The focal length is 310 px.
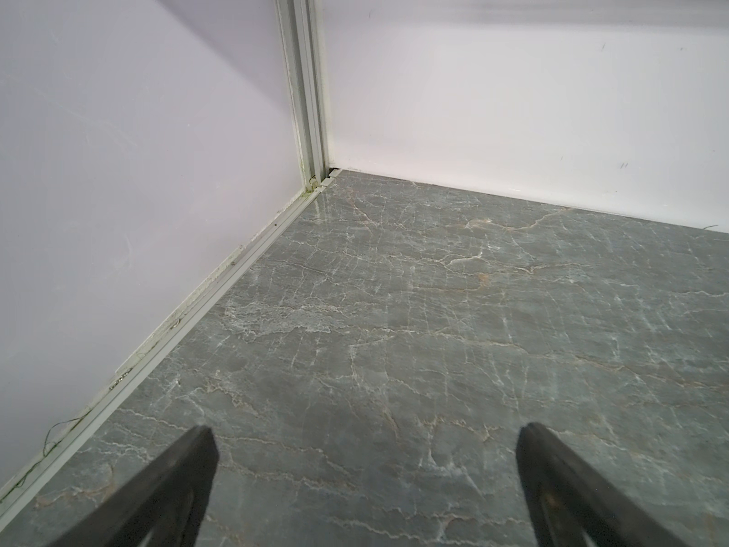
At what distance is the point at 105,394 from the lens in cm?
25.8

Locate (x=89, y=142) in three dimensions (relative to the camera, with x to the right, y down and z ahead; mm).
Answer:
(-195, -87, 214)

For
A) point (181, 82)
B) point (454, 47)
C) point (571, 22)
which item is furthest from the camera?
point (454, 47)

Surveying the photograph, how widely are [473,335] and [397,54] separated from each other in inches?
12.93

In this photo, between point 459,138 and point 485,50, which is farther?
point 459,138

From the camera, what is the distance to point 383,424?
199 mm

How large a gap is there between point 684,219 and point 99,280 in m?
0.595

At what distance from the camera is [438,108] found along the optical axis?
39.5cm

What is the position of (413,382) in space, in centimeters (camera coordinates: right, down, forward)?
(3.5, 7.2, 21.9)

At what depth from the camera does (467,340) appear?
0.241m

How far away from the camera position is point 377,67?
39.2 cm

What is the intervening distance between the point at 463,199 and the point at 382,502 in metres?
0.322

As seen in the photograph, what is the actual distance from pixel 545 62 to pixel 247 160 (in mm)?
348

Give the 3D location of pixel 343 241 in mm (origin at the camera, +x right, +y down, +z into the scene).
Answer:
(-23, -32, 336)

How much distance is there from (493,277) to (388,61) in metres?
0.285

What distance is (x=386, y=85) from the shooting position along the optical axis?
0.401 meters

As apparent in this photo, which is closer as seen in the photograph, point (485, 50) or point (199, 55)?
point (199, 55)

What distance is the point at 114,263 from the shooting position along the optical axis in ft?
0.808

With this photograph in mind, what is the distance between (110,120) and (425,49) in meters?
0.328

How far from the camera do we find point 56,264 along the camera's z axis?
0.688ft

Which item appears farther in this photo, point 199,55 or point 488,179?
point 488,179

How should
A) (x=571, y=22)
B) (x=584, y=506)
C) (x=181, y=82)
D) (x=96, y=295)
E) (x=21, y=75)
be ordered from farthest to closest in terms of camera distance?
(x=571, y=22) > (x=181, y=82) > (x=96, y=295) > (x=21, y=75) > (x=584, y=506)

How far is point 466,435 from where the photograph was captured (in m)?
0.193
